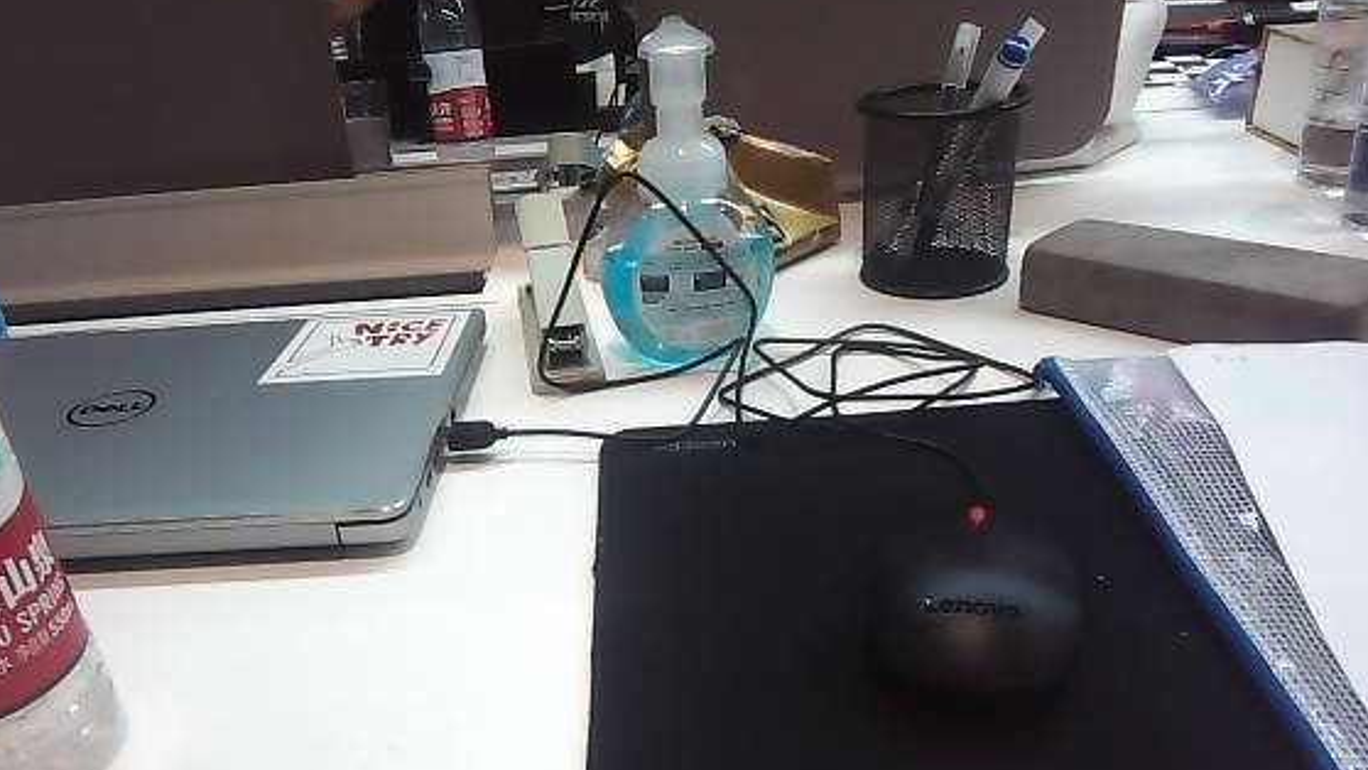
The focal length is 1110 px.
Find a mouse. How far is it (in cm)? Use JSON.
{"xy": [976, 609], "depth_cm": 31.9}
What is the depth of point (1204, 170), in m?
0.788
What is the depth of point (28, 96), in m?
0.754
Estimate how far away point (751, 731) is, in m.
0.326
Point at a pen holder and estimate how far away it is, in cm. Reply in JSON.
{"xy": [945, 187], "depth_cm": 59.4}
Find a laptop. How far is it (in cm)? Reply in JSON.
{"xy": [212, 420], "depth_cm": 50.3}
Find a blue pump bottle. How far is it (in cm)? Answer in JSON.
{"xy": [682, 261], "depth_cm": 53.9}
